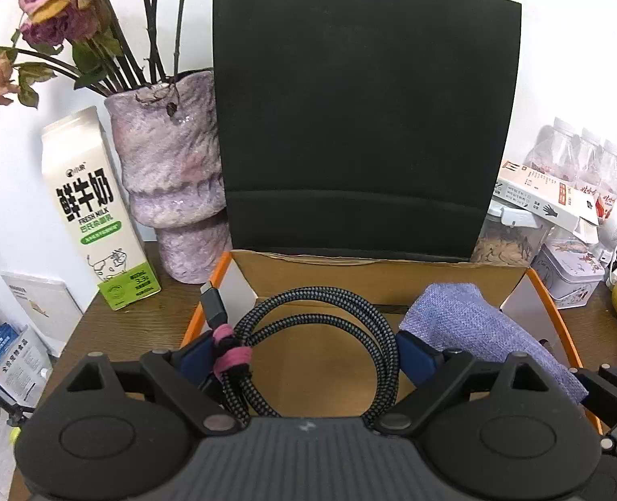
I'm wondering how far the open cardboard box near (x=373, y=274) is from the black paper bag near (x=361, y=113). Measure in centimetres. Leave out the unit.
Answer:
15.3
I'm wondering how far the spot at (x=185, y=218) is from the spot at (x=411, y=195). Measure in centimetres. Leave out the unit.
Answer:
21.9
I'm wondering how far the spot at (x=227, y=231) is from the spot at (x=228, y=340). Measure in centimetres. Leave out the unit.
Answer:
22.7
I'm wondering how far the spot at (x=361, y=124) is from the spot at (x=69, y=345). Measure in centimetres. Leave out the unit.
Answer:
40.5
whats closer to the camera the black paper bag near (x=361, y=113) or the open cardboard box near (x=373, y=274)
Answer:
black paper bag
